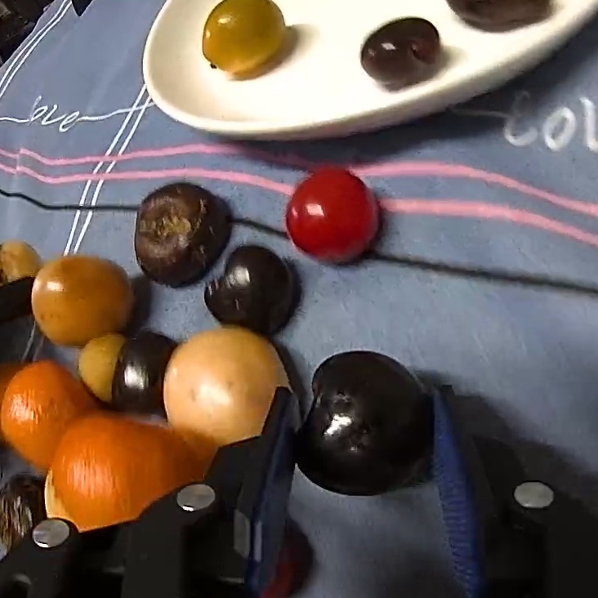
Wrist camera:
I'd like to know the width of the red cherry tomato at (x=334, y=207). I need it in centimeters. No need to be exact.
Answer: 3 cm
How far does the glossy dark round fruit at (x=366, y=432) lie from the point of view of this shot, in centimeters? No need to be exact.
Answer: 10 cm
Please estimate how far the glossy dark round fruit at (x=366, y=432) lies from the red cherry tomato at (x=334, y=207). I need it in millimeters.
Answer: 78 mm
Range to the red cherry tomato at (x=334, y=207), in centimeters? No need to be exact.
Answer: 16 cm
